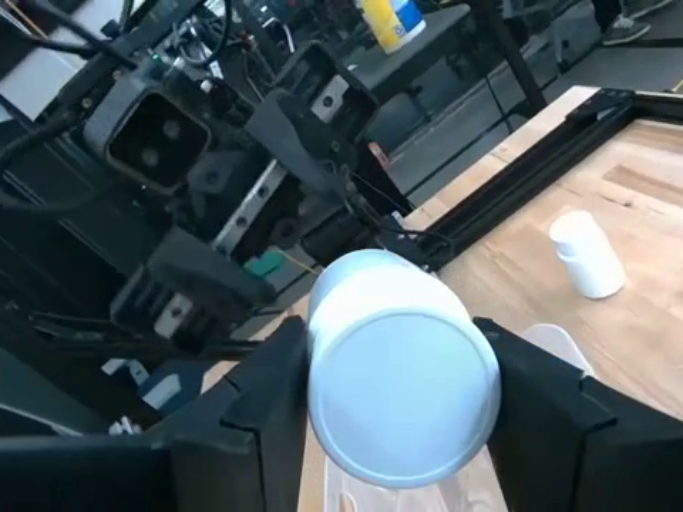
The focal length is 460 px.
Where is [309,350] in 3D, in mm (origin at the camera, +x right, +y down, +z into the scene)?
(-6, 19, 91)

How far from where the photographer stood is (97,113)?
0.237m

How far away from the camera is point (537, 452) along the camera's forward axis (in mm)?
72

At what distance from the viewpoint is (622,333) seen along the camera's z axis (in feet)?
1.165

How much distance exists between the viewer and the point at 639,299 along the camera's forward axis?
367mm

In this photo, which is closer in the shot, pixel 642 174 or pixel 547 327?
pixel 547 327

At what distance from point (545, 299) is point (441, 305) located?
395 mm

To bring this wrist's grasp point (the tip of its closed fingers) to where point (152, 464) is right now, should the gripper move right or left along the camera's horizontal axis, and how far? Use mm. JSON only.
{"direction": "left", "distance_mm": 28}

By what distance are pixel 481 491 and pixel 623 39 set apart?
3395 millimetres

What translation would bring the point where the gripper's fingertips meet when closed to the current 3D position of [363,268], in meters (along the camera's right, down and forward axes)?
(-0.007, -0.016, 0.005)

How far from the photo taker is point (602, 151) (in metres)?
0.545

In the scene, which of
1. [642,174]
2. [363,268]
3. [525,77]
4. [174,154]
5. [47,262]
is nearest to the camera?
[363,268]

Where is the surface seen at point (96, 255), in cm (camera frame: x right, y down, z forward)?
(-130.5, -0.4, 247.0)

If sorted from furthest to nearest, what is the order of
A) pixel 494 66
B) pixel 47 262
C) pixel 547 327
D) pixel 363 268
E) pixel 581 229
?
pixel 494 66 > pixel 47 262 > pixel 581 229 > pixel 547 327 > pixel 363 268

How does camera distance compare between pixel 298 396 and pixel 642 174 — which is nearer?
pixel 298 396

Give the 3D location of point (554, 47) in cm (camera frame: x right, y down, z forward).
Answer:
(140.9, -138.1, 301.2)

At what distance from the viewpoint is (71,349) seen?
53.9 centimetres

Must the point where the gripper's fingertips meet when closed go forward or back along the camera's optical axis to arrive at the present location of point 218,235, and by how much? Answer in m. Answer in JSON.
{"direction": "forward", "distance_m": 0.149}

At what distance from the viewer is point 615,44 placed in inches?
112.46

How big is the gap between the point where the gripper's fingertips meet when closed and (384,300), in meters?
0.029

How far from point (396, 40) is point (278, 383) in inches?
46.21

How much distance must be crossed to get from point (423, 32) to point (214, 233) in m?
1.037

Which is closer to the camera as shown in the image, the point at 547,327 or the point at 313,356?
the point at 313,356

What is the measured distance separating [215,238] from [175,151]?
51 millimetres

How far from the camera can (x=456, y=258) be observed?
58.1 cm

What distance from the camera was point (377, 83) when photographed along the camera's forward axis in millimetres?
1068

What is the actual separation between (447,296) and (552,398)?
28 mm
